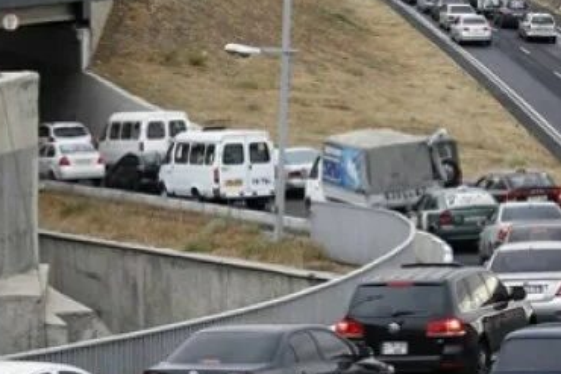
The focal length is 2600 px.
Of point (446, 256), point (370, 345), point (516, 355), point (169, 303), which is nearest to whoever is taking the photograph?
point (516, 355)

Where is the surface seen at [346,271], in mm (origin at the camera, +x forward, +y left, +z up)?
(45229, -1148, -1478)

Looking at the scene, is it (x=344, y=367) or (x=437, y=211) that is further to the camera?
(x=437, y=211)

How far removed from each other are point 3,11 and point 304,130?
10.8 m

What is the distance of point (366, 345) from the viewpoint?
28.9 meters

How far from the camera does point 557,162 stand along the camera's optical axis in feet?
236

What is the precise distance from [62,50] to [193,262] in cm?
3379

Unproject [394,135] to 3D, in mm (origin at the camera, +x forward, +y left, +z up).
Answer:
(56432, -2486, 1120)

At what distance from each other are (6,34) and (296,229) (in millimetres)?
30068

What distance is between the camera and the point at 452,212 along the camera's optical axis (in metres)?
50.0

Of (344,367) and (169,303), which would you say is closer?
(344,367)

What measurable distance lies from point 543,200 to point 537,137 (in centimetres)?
2528

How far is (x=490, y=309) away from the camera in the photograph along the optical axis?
30.0 meters

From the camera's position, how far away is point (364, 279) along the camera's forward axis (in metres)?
34.7

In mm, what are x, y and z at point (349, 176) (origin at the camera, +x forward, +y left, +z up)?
(55166, -1465, 225)

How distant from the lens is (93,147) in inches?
2541

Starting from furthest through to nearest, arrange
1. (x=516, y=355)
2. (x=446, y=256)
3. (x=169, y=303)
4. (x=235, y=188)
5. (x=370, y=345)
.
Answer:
(x=235, y=188)
(x=169, y=303)
(x=446, y=256)
(x=370, y=345)
(x=516, y=355)

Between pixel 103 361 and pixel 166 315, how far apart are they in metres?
20.7

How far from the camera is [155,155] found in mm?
64509

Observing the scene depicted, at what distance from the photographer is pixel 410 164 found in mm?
56036

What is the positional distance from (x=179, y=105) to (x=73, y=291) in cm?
2832

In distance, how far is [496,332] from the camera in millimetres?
30051

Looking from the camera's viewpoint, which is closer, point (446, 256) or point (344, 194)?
point (446, 256)
